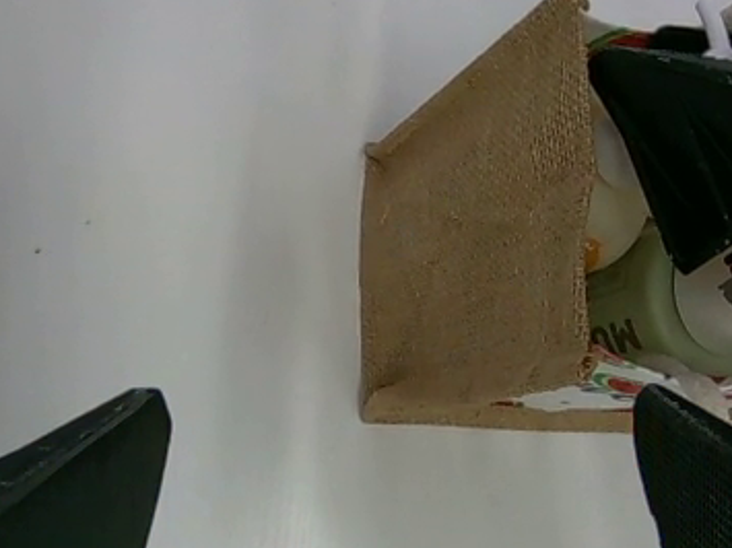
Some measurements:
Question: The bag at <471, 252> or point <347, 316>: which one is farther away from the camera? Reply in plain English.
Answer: point <347, 316>

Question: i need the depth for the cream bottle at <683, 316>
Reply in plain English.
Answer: Approximately 300 millimeters.

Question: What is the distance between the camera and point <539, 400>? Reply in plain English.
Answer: Roughly 320 millimeters.

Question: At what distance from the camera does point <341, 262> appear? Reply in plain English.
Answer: Estimated at 394 millimeters.

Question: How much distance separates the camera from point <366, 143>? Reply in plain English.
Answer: 416 millimeters, roughly.

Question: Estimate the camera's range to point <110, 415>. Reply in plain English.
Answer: The camera is 132 millimeters from point <110, 415>.

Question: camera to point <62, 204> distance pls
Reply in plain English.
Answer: The depth is 348 millimeters.

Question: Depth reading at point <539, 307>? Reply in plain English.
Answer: Roughly 267 millimeters from the viewpoint.

